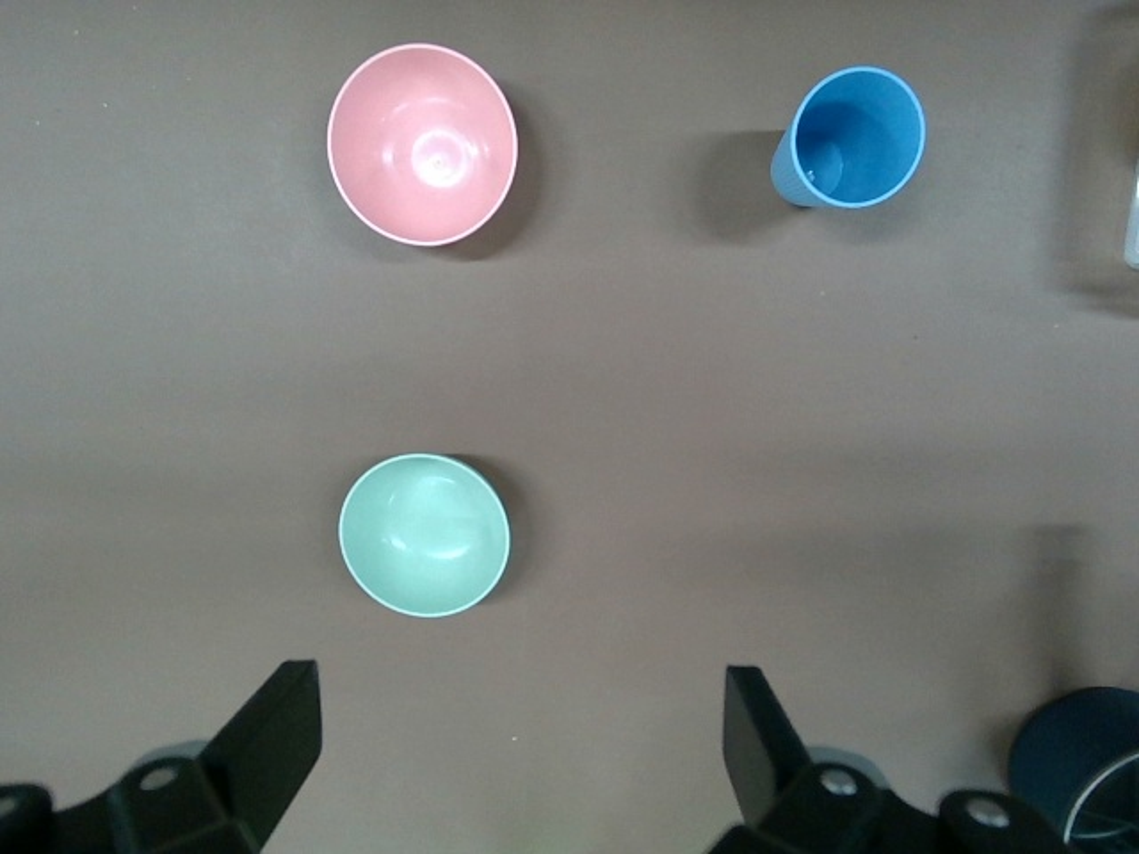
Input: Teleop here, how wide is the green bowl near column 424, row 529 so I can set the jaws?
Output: about 137 mm
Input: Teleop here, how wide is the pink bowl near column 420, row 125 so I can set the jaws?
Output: about 134 mm
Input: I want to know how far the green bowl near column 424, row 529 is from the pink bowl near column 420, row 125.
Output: about 324 mm
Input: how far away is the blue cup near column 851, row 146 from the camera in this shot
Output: about 504 mm
